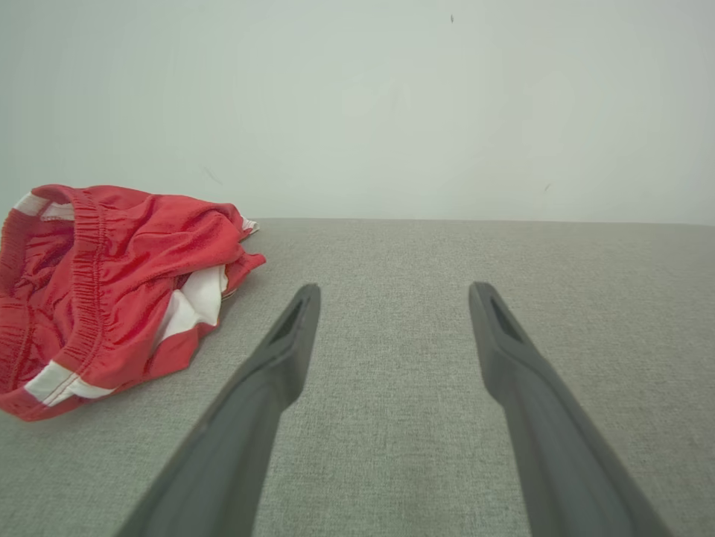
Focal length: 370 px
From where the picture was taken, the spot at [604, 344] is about 9.5 in away.
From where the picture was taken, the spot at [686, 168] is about 21.7 in away.
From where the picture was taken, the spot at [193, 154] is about 25.4 in away.
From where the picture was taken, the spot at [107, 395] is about 9.6 in away.
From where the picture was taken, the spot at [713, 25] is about 18.2 in away.
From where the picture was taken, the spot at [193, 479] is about 2.2 in away.
